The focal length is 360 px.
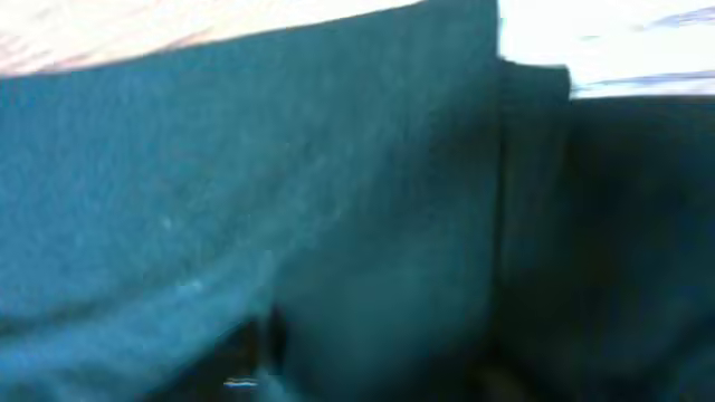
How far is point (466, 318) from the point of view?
0.334 feet
